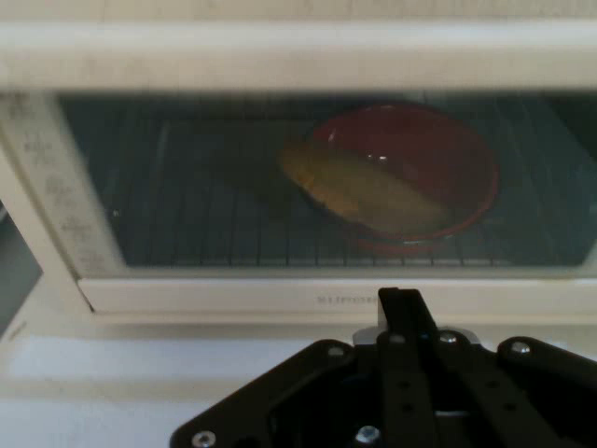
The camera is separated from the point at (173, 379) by 0.445 metres.
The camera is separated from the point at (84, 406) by 0.432 metres.
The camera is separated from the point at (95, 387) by 0.442 metres.
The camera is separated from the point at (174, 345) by 0.465 metres.
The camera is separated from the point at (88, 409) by 0.431 metres.
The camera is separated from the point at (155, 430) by 0.420 metres.
